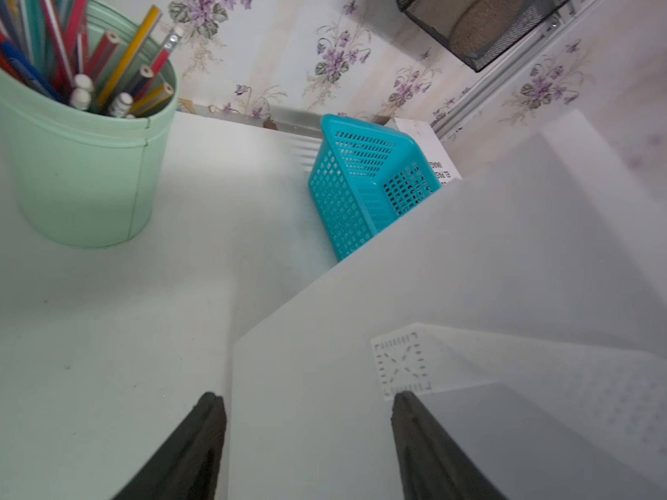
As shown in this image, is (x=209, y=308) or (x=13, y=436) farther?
(x=209, y=308)

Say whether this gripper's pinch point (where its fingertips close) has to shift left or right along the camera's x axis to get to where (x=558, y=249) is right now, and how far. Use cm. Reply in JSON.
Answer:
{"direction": "right", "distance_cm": 8.2}

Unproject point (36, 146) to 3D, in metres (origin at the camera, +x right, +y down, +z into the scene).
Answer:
(-0.180, -0.059, 0.155)

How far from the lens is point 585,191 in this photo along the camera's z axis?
97 millimetres

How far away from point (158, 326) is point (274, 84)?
0.398 metres

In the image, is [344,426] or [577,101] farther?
[577,101]

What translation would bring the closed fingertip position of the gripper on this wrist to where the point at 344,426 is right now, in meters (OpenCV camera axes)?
(0.013, 0.040, 0.059)

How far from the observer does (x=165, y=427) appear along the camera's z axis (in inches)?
9.05

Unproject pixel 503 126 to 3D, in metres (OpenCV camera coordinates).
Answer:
(0.417, -0.287, 0.729)

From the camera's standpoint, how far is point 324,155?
0.412m

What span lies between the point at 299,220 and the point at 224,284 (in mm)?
158

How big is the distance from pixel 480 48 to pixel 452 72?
191mm

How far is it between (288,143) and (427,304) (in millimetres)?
426

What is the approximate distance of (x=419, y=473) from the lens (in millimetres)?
79

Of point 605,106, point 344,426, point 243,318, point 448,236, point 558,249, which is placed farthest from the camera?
point 605,106

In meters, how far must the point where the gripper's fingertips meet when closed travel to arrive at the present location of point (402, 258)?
0.082

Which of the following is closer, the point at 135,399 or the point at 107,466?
the point at 107,466

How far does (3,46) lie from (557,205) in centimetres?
26.6

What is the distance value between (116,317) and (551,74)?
89.9 centimetres

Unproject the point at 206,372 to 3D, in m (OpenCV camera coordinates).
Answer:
(-0.125, 0.112, 0.266)

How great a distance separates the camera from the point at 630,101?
58.6 cm

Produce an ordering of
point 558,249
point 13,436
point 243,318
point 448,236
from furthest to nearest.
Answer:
point 243,318, point 13,436, point 448,236, point 558,249

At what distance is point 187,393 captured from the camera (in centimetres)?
24.9

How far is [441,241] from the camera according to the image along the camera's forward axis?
134mm

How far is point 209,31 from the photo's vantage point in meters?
0.355

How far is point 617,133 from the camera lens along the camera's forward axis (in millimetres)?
603

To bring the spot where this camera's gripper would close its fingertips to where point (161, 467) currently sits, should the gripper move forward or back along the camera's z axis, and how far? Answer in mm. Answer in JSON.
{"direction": "back", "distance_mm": 34}
